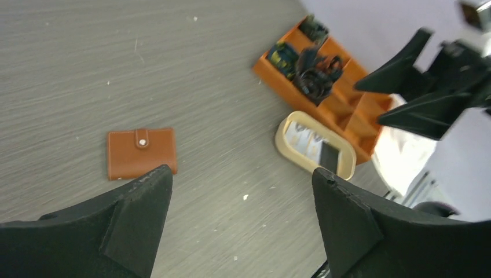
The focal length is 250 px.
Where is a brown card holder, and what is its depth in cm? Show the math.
Pixel: (140, 147)
Edges: (107, 156), (175, 150)
Size in pixels = √((175 - 107)² + (156 - 150)²) = 68 px
Actual size ≈ 10.3 cm
Distance = focal length · actual size / size in pixels = 250 · 10.3 / 68 = 37.9 cm
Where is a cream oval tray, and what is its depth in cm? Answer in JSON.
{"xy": [299, 117], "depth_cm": 55.6}
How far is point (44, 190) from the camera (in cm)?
34.7
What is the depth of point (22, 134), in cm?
36.0
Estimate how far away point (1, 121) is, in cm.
35.5
